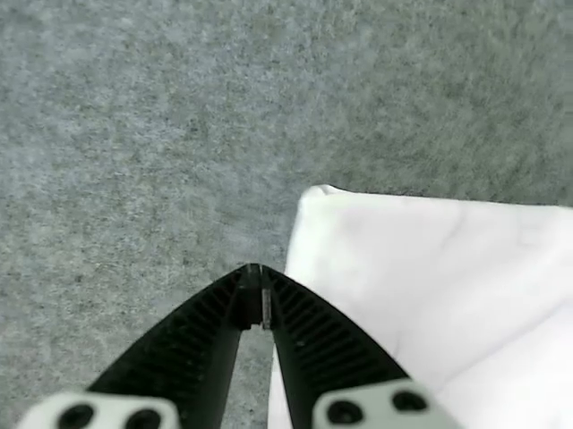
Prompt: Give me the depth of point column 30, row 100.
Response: 17.4 cm

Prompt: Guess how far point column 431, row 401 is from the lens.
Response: 7.4 cm

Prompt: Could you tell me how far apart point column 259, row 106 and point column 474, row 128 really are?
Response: 9.9 cm

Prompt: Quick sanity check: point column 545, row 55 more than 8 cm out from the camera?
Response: yep

